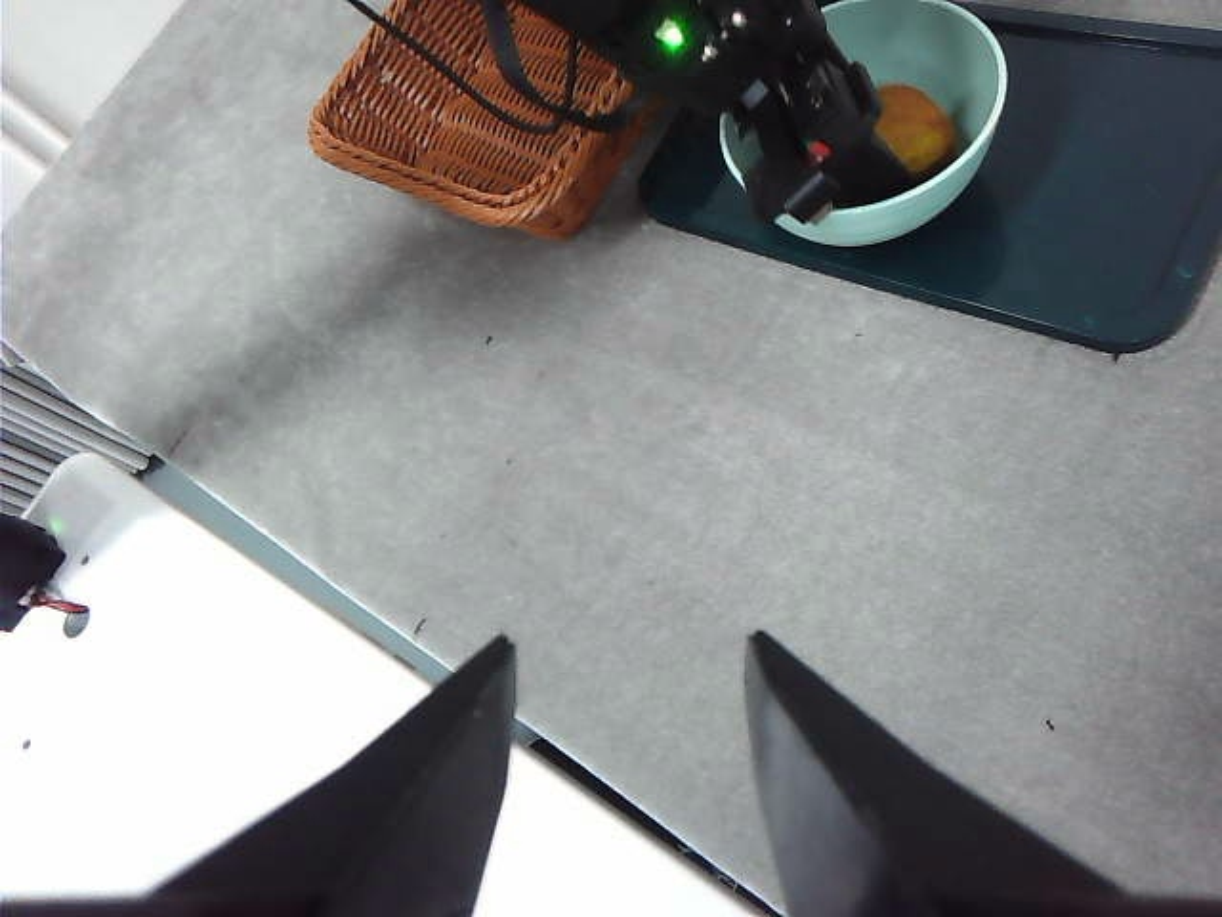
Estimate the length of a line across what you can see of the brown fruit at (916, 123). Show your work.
True size ≈ 2.9 cm
Edges: (888, 146), (939, 105)
Size in the image = √((939 - 888)² + (146 - 105)²) = 65 px
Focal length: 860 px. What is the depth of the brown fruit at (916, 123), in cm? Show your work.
Depth = focal length · true size / size in the image = 860 · 2.9 / 65 = 38.4 cm
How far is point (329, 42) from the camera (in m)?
0.634
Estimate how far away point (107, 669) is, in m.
0.471
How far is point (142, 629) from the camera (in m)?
0.475
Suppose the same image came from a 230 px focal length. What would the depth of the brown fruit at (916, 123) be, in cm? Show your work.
Depth = focal length · true size / size in the image = 230 · 2.9 / 65 = 10.3 cm
